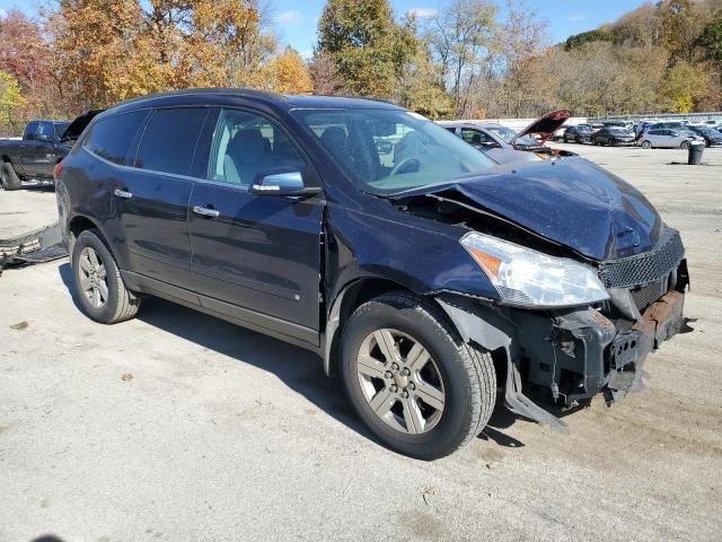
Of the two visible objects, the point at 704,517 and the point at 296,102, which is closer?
the point at 704,517

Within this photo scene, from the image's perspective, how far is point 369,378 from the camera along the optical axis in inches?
129

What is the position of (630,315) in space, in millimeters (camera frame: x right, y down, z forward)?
(1301, 216, 2900)

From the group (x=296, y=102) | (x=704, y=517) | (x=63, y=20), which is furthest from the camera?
(x=63, y=20)

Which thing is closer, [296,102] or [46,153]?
[296,102]

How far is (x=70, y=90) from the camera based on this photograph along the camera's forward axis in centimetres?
2655

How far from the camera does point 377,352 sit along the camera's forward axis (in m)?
3.24

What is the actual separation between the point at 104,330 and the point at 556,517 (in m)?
3.98

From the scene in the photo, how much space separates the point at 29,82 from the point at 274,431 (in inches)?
1629

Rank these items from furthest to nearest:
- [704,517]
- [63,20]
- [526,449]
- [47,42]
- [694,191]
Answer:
[47,42] > [63,20] > [694,191] > [526,449] > [704,517]

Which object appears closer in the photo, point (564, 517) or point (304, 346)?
point (564, 517)

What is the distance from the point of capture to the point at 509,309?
2.89 meters

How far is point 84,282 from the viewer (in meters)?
5.35

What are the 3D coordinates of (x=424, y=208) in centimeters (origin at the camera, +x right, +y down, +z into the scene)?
(33, -32, 309)

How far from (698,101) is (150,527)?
8008 cm

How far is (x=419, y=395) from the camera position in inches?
120

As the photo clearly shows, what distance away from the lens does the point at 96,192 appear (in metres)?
4.91

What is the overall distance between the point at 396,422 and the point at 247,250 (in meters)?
1.38

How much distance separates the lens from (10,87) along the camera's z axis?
32938mm

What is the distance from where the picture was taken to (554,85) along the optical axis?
2251 inches

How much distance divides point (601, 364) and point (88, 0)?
20925 millimetres

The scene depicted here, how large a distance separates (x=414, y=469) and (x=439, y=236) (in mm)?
1199

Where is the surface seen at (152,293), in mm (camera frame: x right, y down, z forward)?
(-1637, 173, 4715)
